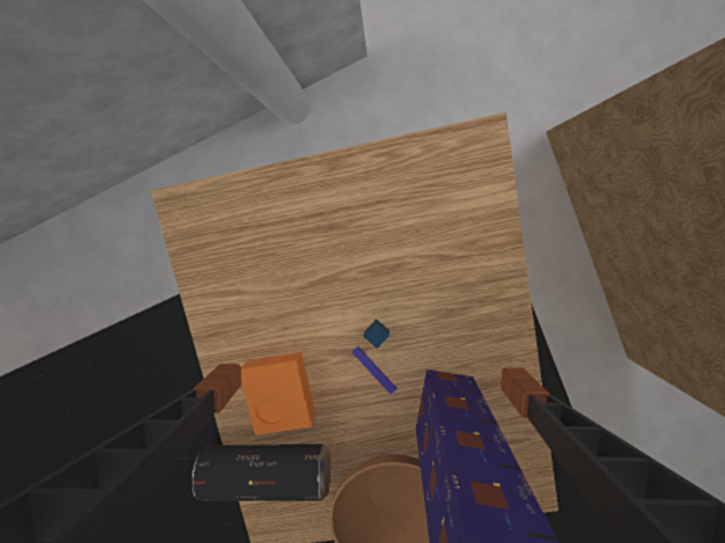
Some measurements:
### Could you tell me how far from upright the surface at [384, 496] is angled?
90°

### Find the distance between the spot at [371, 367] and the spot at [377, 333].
43 millimeters

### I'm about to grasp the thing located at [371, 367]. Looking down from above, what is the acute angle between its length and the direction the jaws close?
48°

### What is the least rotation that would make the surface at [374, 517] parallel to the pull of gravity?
51°

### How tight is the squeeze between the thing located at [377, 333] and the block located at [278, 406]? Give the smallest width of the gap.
69 millimeters

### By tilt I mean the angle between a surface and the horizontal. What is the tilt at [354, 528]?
56°

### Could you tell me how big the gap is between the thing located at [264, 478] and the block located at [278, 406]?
14 millimeters

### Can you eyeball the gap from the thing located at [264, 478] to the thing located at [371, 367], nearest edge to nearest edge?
86 millimeters

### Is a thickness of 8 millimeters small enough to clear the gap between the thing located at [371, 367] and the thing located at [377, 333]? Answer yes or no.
yes

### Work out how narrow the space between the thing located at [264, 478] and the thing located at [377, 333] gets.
118 millimeters

